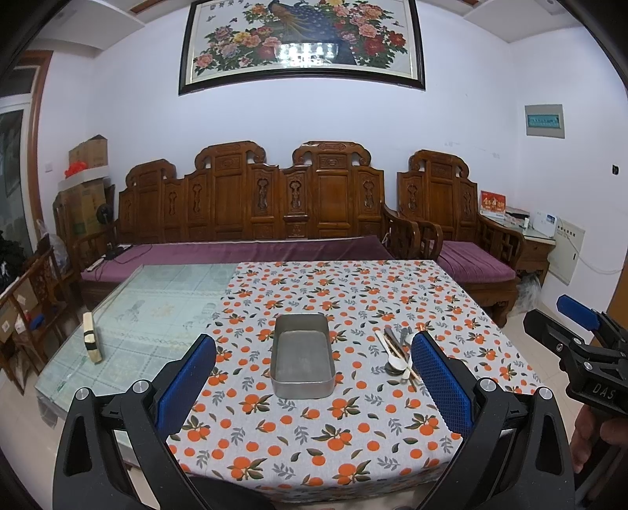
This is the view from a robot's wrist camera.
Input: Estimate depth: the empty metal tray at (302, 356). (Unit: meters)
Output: 0.516 meters
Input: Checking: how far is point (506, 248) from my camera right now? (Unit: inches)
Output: 47.5 inches
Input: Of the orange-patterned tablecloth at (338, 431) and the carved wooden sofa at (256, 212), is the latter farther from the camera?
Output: Yes
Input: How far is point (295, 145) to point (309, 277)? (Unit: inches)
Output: 41.6 inches
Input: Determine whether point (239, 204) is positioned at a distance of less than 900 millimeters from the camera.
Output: No
